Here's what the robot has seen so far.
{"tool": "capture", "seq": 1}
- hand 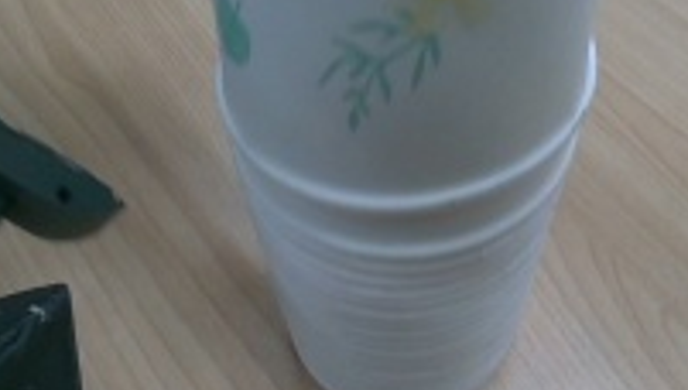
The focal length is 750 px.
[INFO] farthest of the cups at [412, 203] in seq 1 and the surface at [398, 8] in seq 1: The cups at [412, 203] in seq 1
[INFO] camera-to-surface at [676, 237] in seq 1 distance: 24.4 centimetres
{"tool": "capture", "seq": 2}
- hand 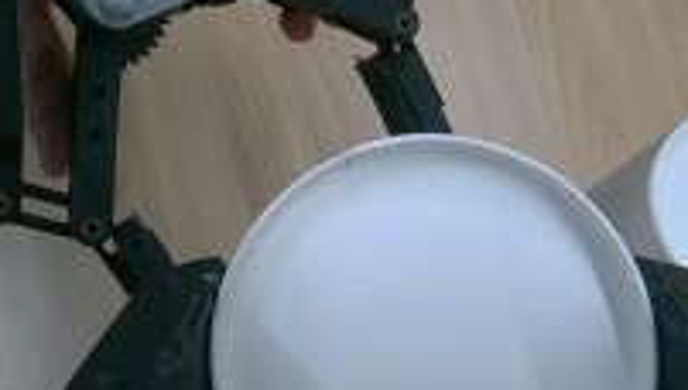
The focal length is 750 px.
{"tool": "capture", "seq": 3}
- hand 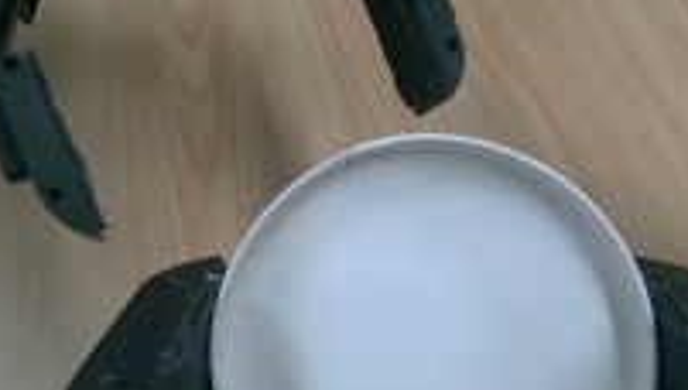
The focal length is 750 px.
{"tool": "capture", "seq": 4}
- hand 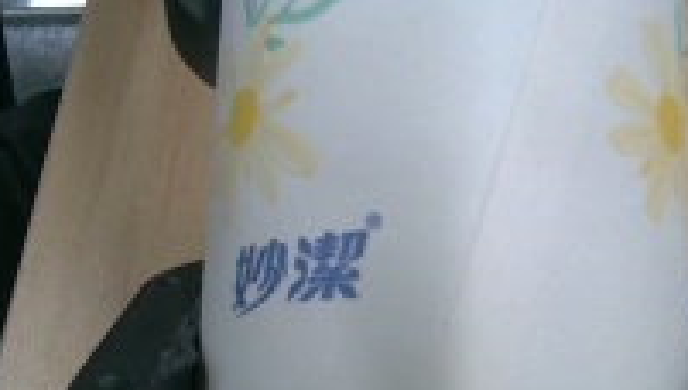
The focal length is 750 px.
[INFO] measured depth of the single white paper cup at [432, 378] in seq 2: 8.5 centimetres
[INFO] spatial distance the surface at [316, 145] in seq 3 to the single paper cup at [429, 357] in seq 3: 20.5 centimetres
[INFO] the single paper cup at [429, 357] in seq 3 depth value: 8.6 centimetres
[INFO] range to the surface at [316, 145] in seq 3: 28.7 centimetres
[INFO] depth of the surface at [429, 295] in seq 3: 8.8 centimetres
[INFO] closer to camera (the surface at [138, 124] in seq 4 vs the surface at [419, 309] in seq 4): The surface at [419, 309] in seq 4
